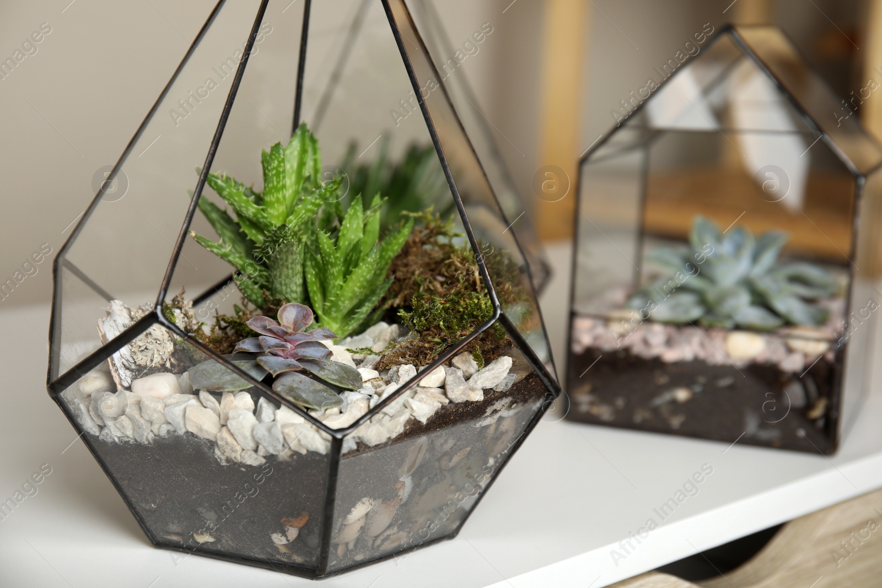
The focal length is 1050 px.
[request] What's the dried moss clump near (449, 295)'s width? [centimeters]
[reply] about 4.9 cm
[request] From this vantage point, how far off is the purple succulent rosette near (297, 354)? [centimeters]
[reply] about 36.6 cm
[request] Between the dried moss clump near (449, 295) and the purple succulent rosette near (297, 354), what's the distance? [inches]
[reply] about 2.4 in
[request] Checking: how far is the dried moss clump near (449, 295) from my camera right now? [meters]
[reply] about 0.388 m
